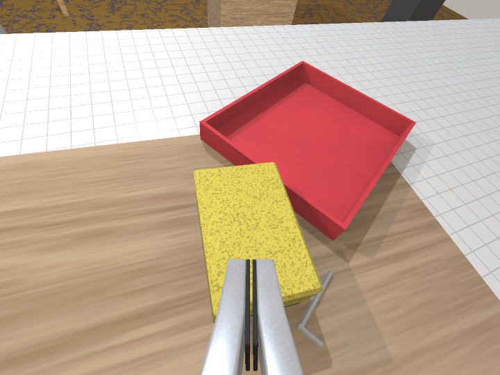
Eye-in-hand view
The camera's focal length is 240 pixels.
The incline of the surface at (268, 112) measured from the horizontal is 0 degrees.
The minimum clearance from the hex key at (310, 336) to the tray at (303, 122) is 0.024 m.
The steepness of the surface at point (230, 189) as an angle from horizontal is 0 degrees.
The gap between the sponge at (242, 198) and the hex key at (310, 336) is 0.005 m.
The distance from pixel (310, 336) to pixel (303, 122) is 0.189 m.
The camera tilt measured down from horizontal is 55 degrees.
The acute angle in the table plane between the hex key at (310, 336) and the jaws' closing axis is 52 degrees.
